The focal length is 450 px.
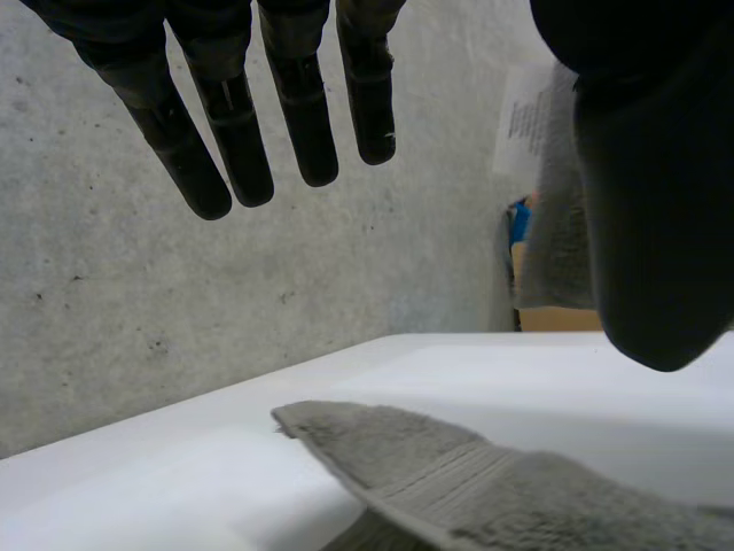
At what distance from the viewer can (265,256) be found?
2.234 ft

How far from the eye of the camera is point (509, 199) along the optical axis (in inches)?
52.75

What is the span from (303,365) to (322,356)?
6.3 cm

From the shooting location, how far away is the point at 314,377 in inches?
23.30

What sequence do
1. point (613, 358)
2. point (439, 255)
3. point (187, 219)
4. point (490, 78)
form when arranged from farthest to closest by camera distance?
point (490, 78) > point (439, 255) > point (187, 219) > point (613, 358)

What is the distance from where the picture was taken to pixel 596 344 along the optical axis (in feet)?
1.728

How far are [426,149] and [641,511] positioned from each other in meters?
0.919

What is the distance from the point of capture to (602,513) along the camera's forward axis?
0.201m

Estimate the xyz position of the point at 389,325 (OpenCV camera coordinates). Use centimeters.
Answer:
(4.2, 9.0, 88.2)

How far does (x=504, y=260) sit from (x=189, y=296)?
3.044ft

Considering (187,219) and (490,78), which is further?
(490,78)

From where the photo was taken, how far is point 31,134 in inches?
18.63

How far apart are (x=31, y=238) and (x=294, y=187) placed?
1.215 feet

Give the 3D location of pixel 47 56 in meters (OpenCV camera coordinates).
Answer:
(-0.352, -0.244, 0.490)

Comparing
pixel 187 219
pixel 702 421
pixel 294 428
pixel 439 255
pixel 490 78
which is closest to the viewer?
pixel 702 421

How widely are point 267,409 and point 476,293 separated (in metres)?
0.784

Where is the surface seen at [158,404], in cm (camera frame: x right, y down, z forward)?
(-25.5, 15.3, 54.6)

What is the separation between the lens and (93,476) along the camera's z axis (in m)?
0.351

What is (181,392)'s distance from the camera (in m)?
0.567

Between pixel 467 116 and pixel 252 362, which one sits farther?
pixel 467 116

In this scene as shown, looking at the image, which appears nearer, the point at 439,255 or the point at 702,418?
the point at 702,418

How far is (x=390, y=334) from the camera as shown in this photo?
2.887 ft

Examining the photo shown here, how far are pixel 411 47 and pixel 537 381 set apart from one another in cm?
86.6
